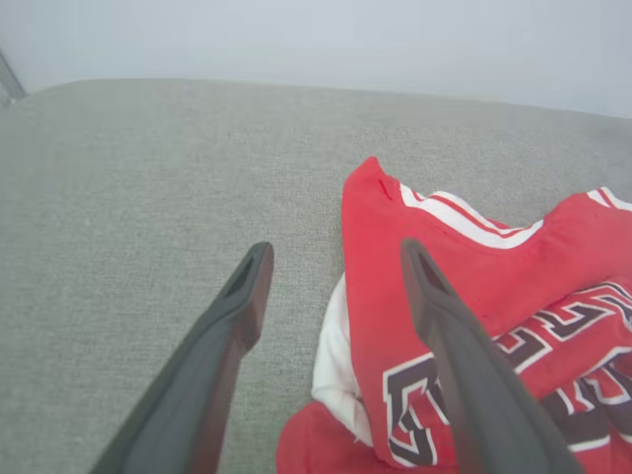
### Which is farther from the spot the photo was taken from, the spot at [370, 408] or the spot at [382, 69]?
spot at [382, 69]

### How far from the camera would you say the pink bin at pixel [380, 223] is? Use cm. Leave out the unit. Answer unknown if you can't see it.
unknown

### Along the viewing direction, how far away is the garment at pixel [525, 316]? Use cm. Leave out the unit. Answer unknown if you can't see it.
15.8

